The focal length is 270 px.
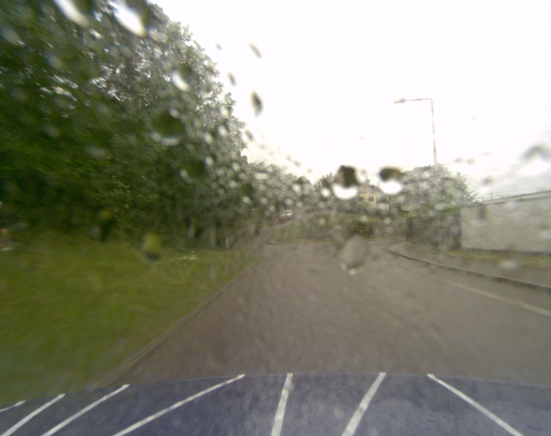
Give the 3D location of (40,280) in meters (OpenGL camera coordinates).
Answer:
(-4.55, -1.23, -5.55)

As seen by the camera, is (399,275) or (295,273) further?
(295,273)

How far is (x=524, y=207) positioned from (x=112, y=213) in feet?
56.0

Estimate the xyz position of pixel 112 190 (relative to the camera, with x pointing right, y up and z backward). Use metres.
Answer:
(-6.60, 1.10, -11.66)

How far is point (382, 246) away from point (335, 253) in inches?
322

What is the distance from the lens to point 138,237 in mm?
13852

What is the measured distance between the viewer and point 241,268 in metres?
11.9

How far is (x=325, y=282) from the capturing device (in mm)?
8882

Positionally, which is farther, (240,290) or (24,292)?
(240,290)

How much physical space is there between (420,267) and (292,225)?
37.0 meters

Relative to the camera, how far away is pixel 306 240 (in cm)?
3797

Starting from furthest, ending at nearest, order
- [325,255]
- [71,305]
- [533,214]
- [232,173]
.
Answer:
[232,173]
[325,255]
[533,214]
[71,305]

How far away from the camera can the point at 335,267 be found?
12356 millimetres

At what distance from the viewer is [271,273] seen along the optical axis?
1150 cm

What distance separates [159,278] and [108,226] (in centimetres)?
696

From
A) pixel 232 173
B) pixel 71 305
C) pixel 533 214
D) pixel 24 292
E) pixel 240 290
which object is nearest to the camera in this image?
pixel 71 305

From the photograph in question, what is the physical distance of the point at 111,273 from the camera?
21.8 ft

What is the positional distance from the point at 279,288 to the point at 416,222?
585 inches

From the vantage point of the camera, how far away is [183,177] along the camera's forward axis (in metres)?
16.0

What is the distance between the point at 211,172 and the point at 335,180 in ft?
127

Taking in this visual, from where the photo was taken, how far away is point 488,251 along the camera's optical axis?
1171cm

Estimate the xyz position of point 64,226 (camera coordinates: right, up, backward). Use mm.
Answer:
(-8164, -360, -11167)

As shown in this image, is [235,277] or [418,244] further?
[418,244]
